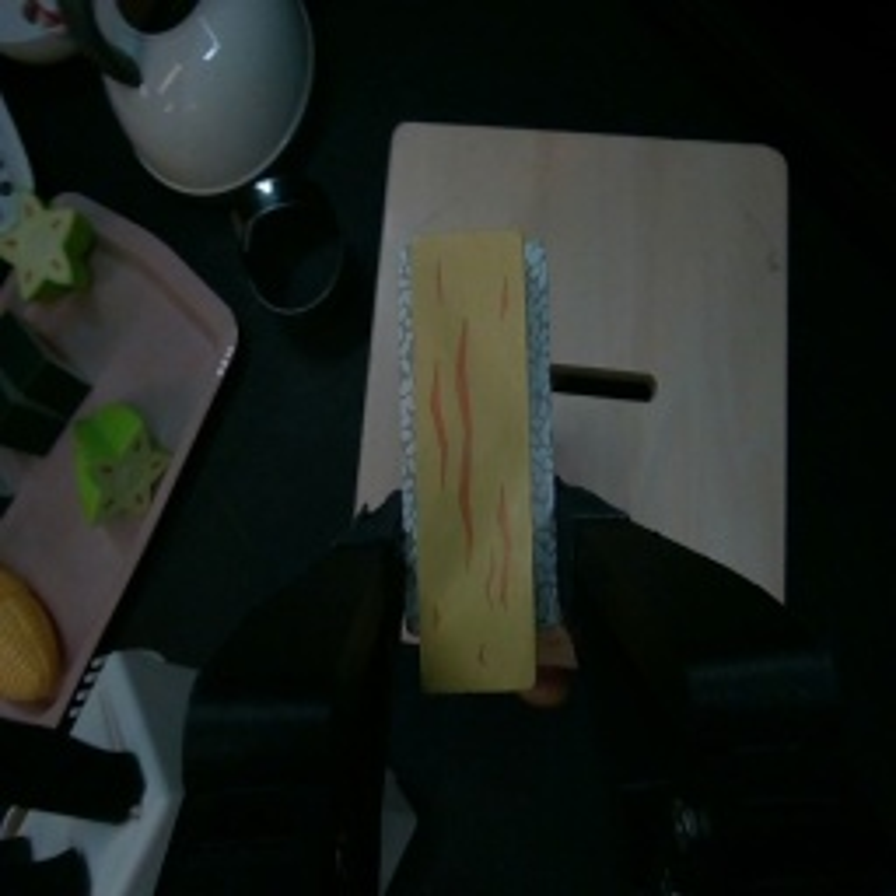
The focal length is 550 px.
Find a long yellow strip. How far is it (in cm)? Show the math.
Pixel: (470, 376)
Endpoints: (418, 463), (526, 460)
Apparent size = sqrt((526 - 418)**2 + (463 - 460)**2) = 108 px
Real size ~ 2.1 cm
Depth = focal length * real size / apparent size = 550 * 2.1 / 108 = 10.7 cm
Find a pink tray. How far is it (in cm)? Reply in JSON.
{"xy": [148, 334], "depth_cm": 38.5}
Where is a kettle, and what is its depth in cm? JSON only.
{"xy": [208, 96], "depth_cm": 34.7}
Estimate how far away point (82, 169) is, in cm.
41.7
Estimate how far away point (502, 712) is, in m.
0.324
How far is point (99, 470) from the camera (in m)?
0.352
